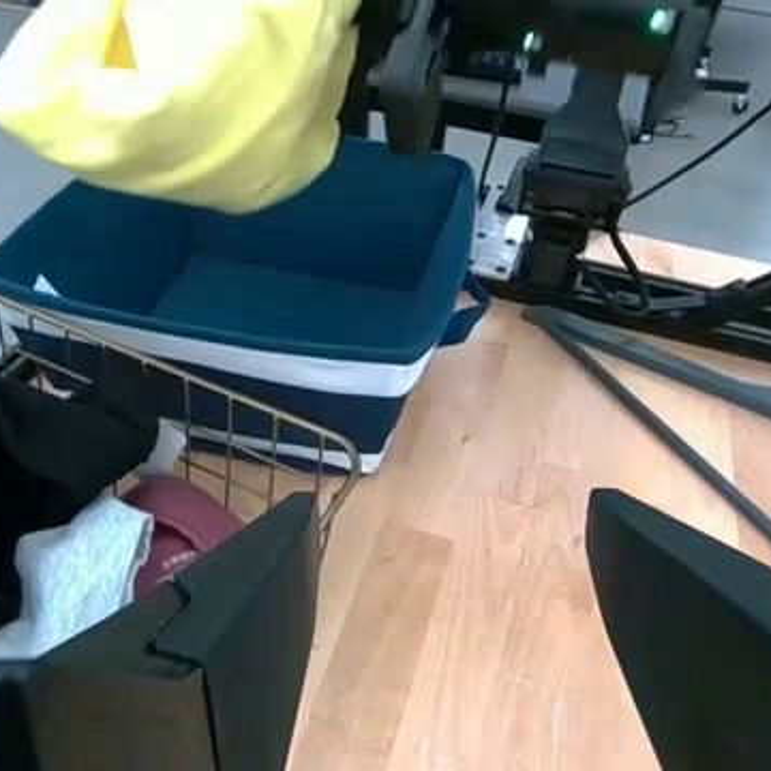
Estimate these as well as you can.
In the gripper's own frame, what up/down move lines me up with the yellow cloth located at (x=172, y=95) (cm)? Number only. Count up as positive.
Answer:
+7.5
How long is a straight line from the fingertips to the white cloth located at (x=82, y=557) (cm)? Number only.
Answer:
26.4
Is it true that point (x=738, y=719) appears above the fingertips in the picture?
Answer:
no
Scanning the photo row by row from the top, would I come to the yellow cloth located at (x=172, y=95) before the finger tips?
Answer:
yes
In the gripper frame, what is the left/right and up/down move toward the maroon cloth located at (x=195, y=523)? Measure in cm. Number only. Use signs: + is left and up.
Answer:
+11.1, -13.5
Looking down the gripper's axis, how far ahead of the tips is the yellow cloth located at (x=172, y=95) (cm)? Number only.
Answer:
23.3
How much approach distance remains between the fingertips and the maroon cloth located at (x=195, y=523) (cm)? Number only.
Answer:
22.4
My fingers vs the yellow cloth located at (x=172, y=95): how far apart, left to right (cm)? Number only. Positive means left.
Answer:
+10.5
